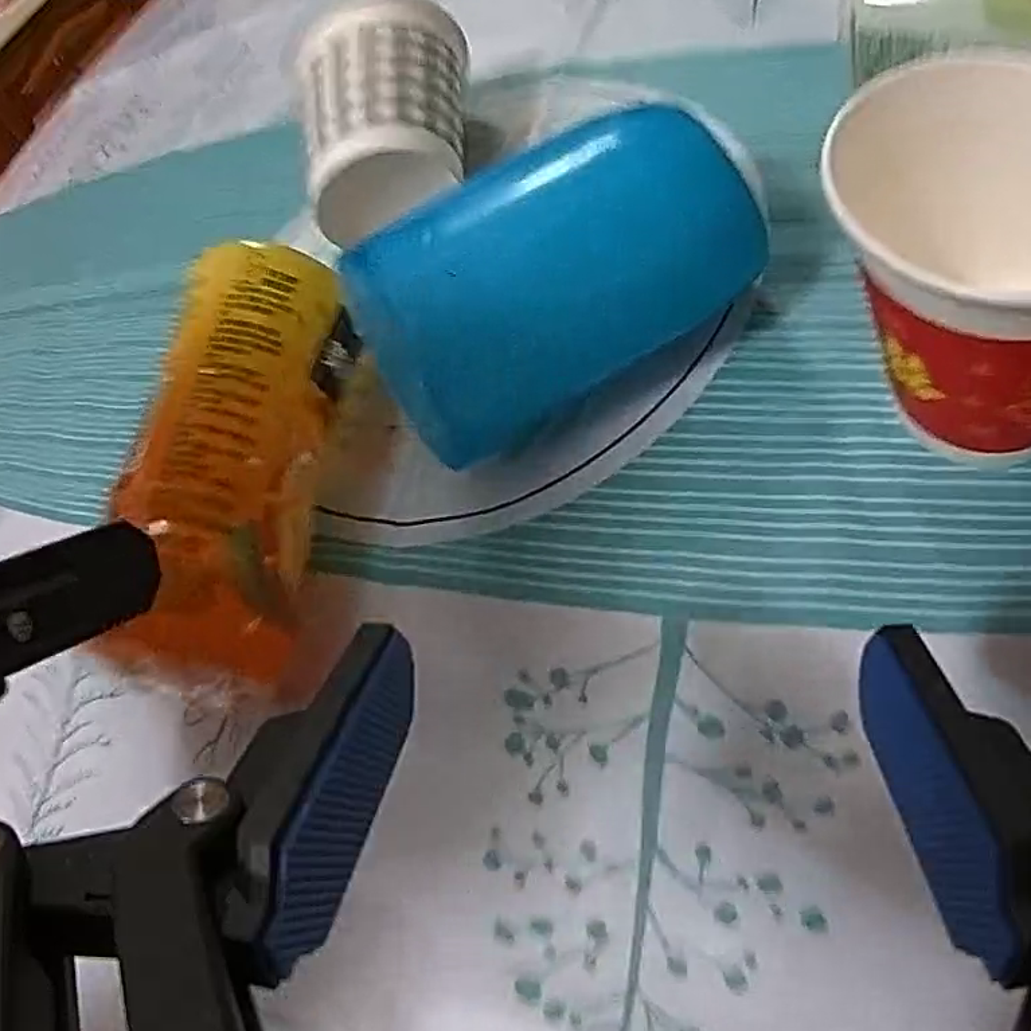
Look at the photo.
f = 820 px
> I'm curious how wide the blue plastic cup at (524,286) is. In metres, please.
Looks like 0.063 m.
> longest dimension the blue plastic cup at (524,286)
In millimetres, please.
I'd put the blue plastic cup at (524,286) at 103 mm.
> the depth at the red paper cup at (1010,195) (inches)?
Close to 6.2 in.
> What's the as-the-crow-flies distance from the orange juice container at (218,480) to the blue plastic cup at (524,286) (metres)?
Around 0.091 m.
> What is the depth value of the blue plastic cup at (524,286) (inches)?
7.5 in or so.
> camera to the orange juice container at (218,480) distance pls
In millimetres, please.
Close to 186 mm.
